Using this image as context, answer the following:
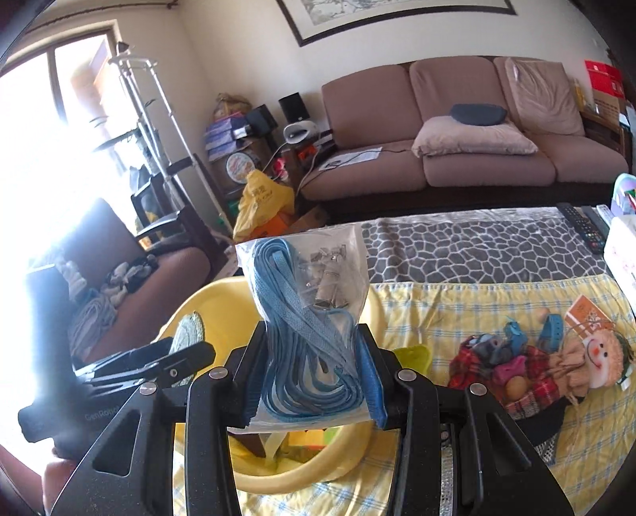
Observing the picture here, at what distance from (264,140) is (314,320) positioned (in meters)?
1.866

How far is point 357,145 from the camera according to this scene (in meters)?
1.438

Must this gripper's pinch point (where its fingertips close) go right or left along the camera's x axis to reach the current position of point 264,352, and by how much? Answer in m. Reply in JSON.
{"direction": "left", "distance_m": 0.022}

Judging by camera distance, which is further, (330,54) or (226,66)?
(226,66)

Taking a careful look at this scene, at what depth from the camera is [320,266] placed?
0.131 meters

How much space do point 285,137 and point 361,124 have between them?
0.514m

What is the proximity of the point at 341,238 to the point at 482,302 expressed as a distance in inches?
11.70

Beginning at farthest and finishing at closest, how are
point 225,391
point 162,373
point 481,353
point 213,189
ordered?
point 213,189 → point 481,353 → point 162,373 → point 225,391

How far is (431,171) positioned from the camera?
0.871m

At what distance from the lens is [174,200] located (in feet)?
3.432

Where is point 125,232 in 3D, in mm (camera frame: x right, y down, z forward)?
(-1054, -176, 1075)

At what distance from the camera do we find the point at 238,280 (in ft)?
0.969

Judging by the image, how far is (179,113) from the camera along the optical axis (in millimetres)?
1428

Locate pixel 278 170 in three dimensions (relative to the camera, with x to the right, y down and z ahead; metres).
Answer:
(-0.218, -0.608, 1.506)

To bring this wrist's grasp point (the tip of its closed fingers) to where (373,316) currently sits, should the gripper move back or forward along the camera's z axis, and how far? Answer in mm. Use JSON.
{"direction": "forward", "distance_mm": 48}

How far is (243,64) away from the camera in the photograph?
1475 millimetres

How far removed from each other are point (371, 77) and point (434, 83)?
0.402 meters

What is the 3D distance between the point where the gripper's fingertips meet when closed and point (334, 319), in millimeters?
15

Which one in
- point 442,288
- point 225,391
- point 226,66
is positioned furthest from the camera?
point 226,66

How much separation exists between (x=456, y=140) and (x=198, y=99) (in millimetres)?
1935

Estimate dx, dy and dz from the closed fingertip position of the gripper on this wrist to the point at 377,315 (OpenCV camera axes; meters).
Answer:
(0.048, 0.003, 0.048)

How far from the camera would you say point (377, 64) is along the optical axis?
120.0 cm

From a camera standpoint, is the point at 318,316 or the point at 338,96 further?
the point at 338,96

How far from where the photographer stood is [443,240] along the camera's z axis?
0.449 m

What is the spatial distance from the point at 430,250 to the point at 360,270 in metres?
0.370

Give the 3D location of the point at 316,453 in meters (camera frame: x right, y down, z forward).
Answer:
(0.004, 0.184, 0.185)

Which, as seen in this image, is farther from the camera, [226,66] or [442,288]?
[226,66]
